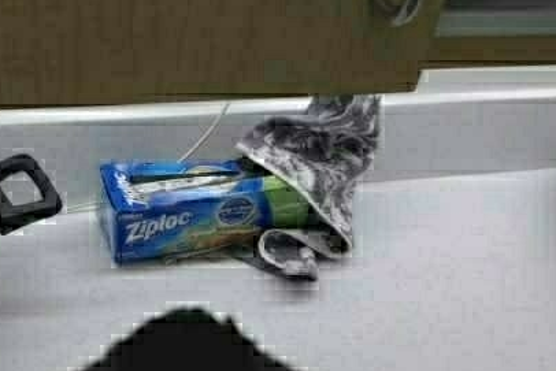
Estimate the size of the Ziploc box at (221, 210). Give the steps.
True span ≈ 18.6 cm
Edge pixels: (99, 212), (308, 209)
Span in the image = √((308 − 99)² + (212 − 209)²) = 209 px
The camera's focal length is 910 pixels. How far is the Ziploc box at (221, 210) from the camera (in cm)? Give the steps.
Distance from the camera = focal length × true span / span in the image = 910 × 18.6 / 209 = 81.0 cm
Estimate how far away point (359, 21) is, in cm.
41.7
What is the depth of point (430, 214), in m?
0.90
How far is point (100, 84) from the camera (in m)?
0.40
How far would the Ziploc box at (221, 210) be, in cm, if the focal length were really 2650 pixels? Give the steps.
Distance from the camera = focal length × true span / span in the image = 2650 × 18.6 / 209 = 235.8 cm
